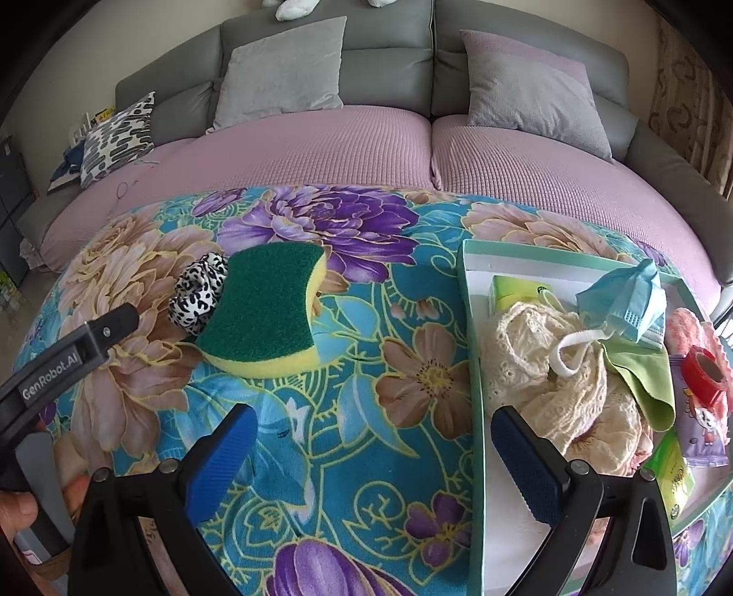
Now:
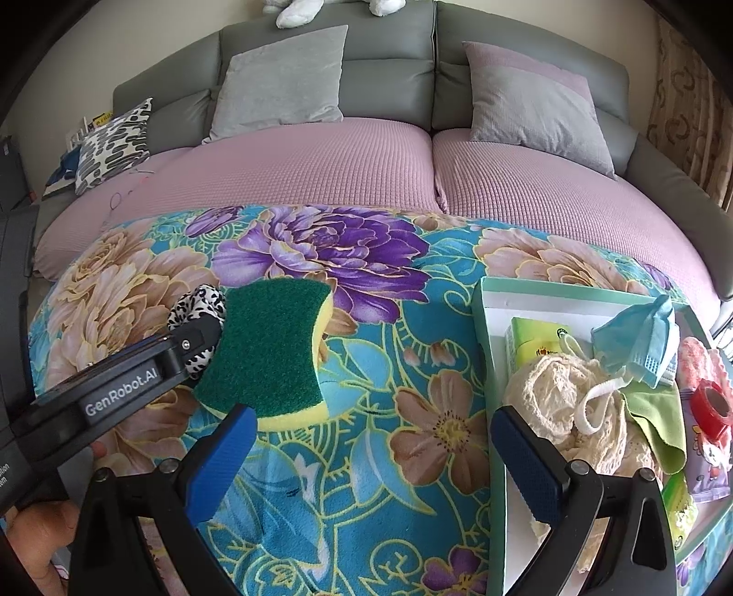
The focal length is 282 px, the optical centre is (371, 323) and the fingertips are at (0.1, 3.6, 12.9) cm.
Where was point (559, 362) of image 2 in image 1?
[534, 309]
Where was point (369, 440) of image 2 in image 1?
[355, 384]
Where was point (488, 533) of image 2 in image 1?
[471, 480]
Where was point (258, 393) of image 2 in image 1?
[256, 338]
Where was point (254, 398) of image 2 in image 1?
[252, 342]
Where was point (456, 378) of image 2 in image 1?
[440, 330]
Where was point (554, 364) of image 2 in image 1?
[528, 310]
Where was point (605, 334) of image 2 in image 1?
[589, 297]
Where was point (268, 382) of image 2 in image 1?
[264, 329]
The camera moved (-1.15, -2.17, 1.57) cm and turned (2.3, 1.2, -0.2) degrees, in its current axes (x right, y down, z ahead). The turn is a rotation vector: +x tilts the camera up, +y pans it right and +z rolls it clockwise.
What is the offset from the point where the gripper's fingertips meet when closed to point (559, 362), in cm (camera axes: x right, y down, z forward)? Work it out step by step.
Match in image 1: (534, 309)
Lens distortion: too large to triangulate
Depth by eye ≈ 12.2 cm
Right of the camera ≈ 9.7 cm
Down from the camera ≈ 2.0 cm
Offset = (right, down, depth) - fingertips = (9.7, 2.0, 12.2) - (0.1, 3.6, 12.9) = (9.6, -1.6, -0.7) cm
Between the fingers? no
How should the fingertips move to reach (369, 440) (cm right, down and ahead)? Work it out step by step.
Match in image 1: (355, 384)
Lens distortion: too large to triangulate
Depth by eye ≈ 14.5 cm
Right of the camera ≈ -0.1 cm
Down from the camera ≈ 6.4 cm
Offset = (right, down, depth) - fingertips = (-0.1, 6.4, 14.5) - (0.1, 3.6, 12.9) = (-0.2, 2.8, 1.6) cm
Between the fingers? no
